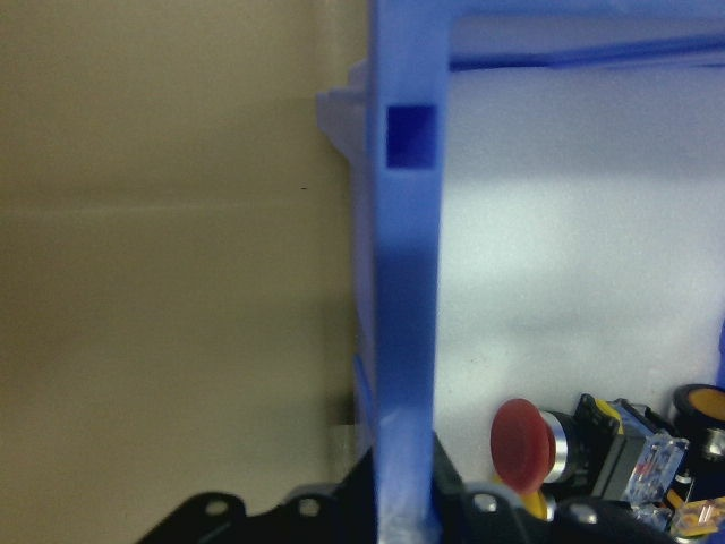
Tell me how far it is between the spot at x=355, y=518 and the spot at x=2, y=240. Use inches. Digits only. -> 8.1
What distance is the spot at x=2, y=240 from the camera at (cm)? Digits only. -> 22.8
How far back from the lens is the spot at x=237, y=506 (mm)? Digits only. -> 109
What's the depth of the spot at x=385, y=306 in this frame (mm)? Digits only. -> 100
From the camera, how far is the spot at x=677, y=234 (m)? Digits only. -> 0.214
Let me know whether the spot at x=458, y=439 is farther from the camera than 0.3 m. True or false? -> false
